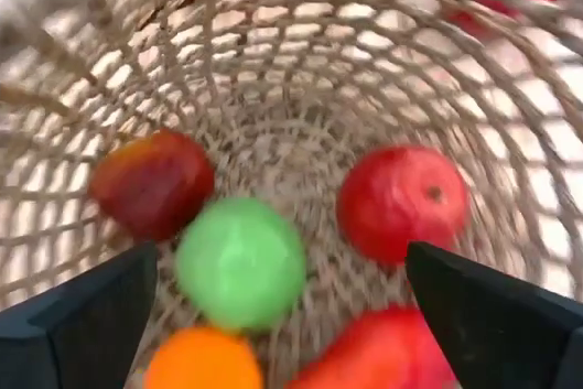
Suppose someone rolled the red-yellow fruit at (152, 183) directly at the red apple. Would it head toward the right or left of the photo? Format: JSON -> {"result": "right"}
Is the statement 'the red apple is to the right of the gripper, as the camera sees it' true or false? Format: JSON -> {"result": "true"}
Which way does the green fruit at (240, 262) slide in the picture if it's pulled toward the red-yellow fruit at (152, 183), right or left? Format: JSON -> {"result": "left"}
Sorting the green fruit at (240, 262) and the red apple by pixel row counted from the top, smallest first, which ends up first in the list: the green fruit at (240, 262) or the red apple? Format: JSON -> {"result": "the red apple"}
